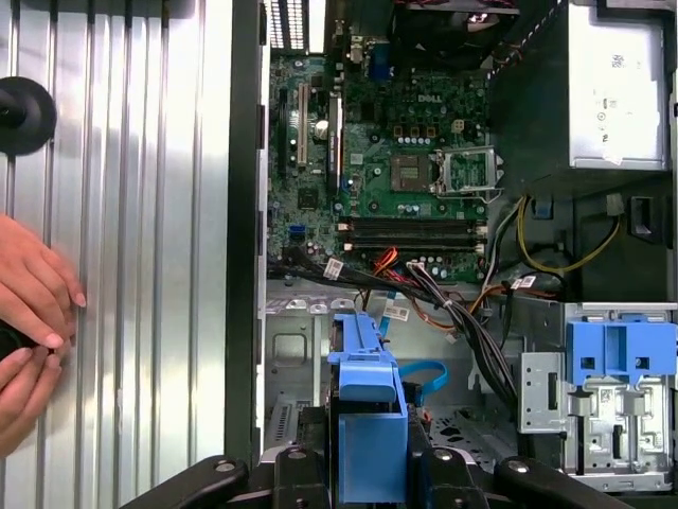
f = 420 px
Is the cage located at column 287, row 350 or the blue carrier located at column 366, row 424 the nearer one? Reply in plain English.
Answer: The blue carrier, I think.
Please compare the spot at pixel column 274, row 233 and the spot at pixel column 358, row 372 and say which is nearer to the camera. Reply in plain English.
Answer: The closer one is the spot at pixel column 358, row 372.
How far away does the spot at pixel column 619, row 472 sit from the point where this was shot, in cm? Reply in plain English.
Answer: The spot at pixel column 619, row 472 sits about 31.9 centimetres away.
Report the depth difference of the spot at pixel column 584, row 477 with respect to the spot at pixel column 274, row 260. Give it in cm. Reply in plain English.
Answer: -11.5 centimetres.
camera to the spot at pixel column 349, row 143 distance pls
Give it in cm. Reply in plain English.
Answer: About 45.5 centimetres from the camera.
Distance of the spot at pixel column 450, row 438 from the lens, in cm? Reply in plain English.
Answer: 40.7 centimetres or so.
